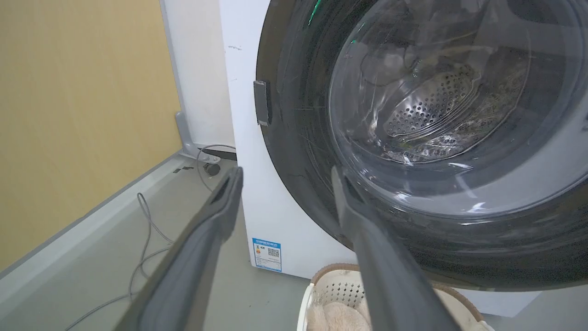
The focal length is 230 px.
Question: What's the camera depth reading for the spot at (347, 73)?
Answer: 31.5 cm.

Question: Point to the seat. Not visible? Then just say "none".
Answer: none

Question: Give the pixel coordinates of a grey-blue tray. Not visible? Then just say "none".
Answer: none

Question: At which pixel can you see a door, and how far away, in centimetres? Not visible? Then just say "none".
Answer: (298, 138), 33.8 cm

